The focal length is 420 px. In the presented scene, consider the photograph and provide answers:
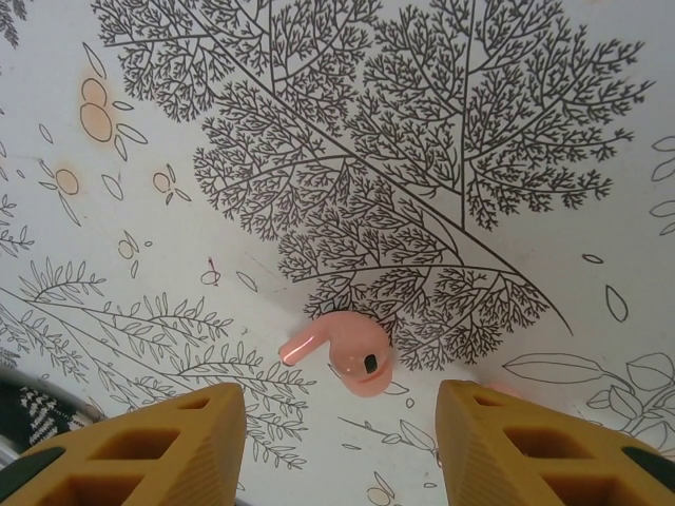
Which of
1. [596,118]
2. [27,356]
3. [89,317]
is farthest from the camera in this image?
[27,356]

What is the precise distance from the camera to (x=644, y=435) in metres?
0.094

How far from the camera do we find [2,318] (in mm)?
163

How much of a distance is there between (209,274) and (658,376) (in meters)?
0.112

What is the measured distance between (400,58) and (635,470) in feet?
0.260

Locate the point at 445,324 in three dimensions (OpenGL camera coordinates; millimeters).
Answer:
(26, -17, -100)

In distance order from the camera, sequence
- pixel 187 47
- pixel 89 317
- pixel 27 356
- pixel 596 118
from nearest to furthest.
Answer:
1. pixel 596 118
2. pixel 187 47
3. pixel 89 317
4. pixel 27 356

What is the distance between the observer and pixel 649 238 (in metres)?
0.079

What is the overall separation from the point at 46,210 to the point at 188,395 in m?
0.090

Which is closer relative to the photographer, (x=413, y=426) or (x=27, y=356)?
(x=413, y=426)

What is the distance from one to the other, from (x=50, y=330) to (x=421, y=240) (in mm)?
145

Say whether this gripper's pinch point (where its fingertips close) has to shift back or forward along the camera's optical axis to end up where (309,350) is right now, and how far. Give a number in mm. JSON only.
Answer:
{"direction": "forward", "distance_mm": 19}

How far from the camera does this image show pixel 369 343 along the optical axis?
10.0 centimetres

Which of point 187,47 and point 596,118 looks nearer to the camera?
point 596,118

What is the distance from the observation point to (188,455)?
0.205 ft

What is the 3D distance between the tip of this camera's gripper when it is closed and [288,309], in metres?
0.031

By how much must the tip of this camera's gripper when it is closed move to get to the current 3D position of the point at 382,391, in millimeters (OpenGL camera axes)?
(11, -2, -12)

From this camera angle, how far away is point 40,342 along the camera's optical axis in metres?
0.160

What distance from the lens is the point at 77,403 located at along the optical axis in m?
0.166

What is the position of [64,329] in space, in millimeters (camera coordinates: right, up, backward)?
(-101, -29, -152)

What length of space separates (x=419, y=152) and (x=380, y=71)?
0.018m

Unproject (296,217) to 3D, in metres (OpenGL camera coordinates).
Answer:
(-0.010, 0.009, -0.103)

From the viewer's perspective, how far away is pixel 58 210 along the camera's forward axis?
5.12 inches

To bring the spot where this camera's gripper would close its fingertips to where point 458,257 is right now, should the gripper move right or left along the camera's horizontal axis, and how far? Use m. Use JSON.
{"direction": "right", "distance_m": 0.026}

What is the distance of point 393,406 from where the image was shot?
0.376ft

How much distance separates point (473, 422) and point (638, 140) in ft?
0.193

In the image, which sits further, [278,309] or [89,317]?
[89,317]
